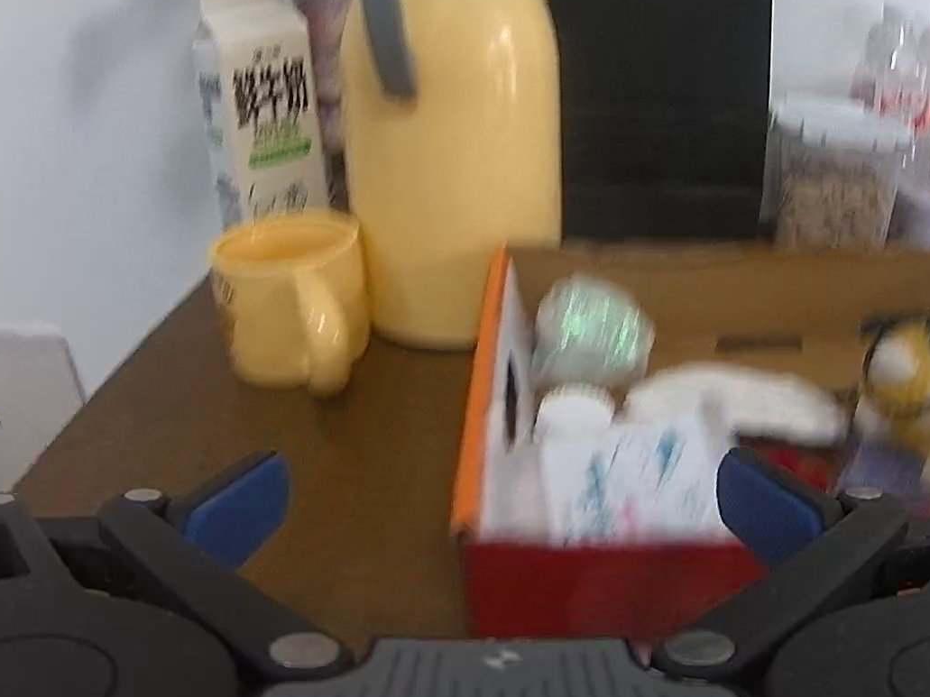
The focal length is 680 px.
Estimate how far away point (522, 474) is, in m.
0.22
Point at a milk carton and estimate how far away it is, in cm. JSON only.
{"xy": [250, 45], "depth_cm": 43.1}
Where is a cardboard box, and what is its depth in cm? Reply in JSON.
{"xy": [746, 306], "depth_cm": 39.4}
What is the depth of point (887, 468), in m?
0.26
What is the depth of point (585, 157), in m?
0.52
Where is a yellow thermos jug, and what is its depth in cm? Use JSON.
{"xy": [451, 53], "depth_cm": 35.2}
